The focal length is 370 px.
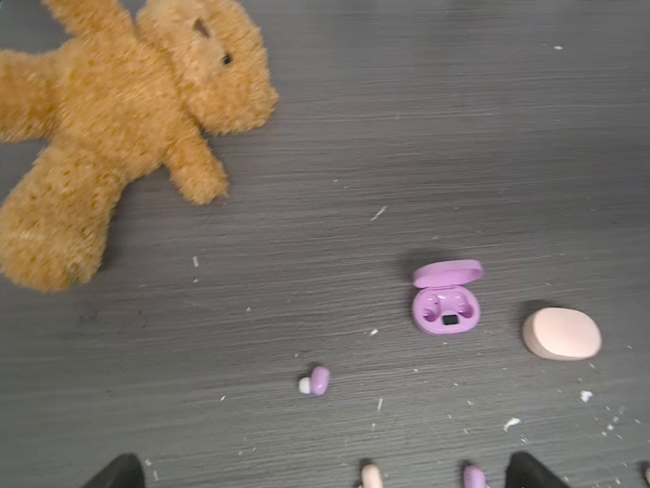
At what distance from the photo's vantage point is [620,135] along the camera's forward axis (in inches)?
18.42

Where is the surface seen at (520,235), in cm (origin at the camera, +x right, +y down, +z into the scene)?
(20.5, -0.7, 39.6)

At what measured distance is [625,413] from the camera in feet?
1.069

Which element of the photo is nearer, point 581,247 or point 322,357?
point 322,357

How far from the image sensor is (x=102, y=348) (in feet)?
1.040

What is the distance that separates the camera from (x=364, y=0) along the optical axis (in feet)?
1.779

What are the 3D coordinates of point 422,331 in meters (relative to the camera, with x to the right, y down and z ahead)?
(0.091, 0.076, 0.343)

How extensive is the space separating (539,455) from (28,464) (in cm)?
40.9

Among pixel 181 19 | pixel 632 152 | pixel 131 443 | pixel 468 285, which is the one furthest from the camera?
pixel 632 152

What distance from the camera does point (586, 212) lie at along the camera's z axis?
414 mm

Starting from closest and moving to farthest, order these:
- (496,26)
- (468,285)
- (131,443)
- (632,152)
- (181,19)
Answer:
1. (131,443)
2. (181,19)
3. (468,285)
4. (632,152)
5. (496,26)

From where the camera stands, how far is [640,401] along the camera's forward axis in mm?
331

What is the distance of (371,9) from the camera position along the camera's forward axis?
534mm

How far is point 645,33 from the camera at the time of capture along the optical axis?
56.0 cm

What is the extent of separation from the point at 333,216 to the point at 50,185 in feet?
0.800

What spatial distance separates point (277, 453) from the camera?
293 mm

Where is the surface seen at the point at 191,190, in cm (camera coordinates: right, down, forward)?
(-12.7, -4.7, 35.7)

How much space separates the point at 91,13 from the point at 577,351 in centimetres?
49.4

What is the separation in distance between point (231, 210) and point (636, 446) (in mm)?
415

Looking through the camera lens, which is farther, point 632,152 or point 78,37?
point 632,152

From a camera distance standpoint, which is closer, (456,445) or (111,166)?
(456,445)

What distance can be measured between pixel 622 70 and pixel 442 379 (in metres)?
0.484
